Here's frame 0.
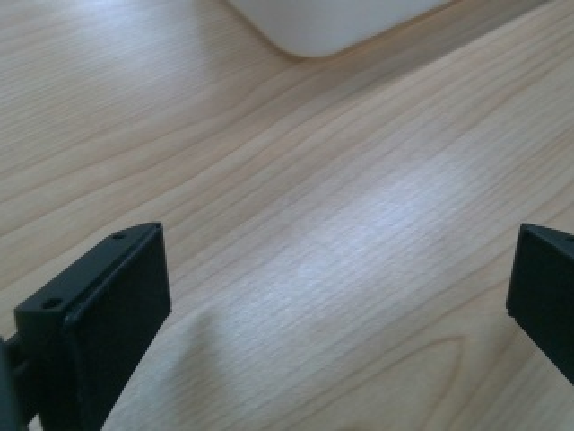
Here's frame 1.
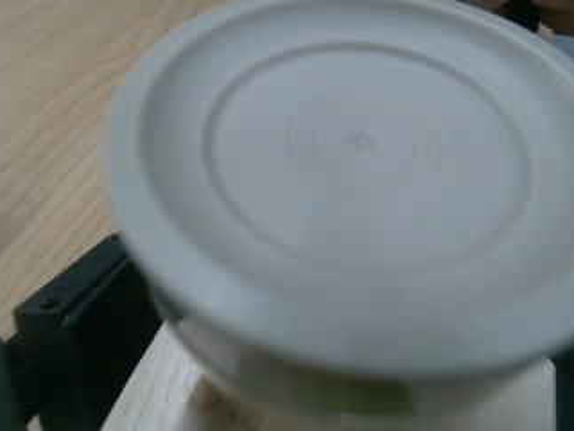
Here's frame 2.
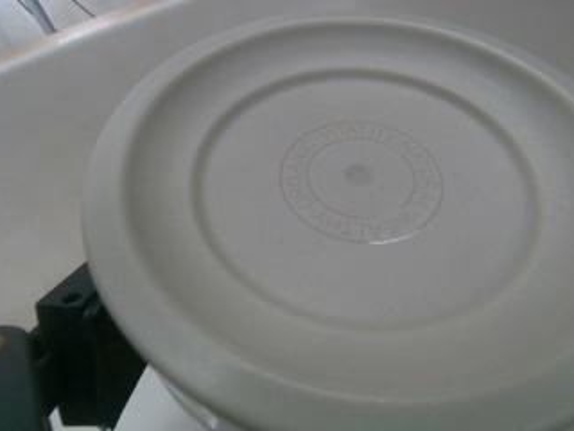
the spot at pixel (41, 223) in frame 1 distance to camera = 15.6 cm.
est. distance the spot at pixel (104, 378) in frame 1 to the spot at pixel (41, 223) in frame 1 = 10.7 cm.
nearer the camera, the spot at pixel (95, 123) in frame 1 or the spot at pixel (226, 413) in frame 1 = The spot at pixel (226, 413) in frame 1.
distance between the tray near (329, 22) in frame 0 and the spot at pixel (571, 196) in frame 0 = 11.4 cm.
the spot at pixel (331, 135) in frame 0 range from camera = 15.8 cm.
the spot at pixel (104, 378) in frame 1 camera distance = 7.3 cm.
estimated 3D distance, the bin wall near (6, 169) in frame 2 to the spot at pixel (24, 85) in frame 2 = 2.5 cm.
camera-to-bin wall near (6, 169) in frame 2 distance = 11.4 cm.
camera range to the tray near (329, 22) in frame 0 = 15.5 cm.
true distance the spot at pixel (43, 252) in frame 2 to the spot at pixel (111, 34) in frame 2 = 7.5 cm.
